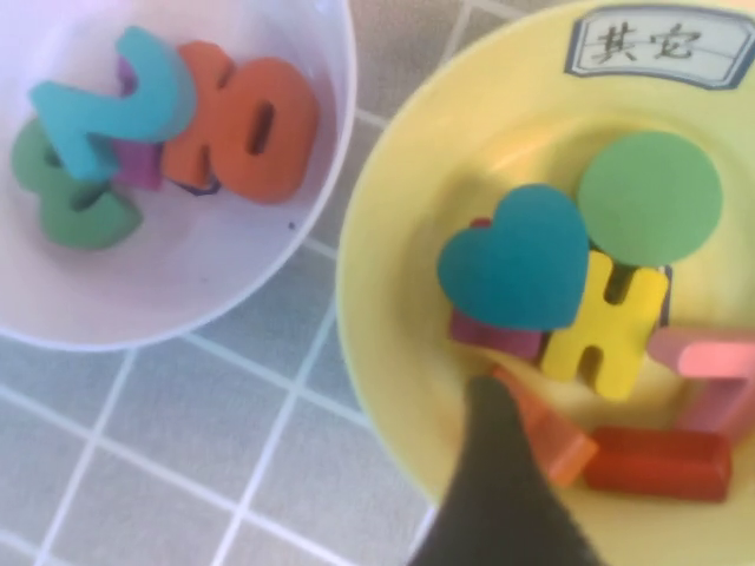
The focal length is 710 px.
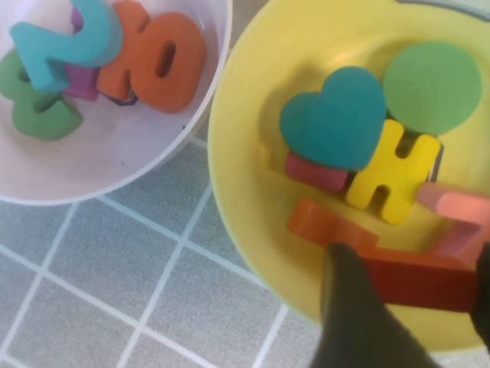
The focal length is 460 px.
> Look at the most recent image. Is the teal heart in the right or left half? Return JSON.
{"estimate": "right"}
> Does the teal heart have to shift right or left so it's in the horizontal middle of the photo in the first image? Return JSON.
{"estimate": "left"}
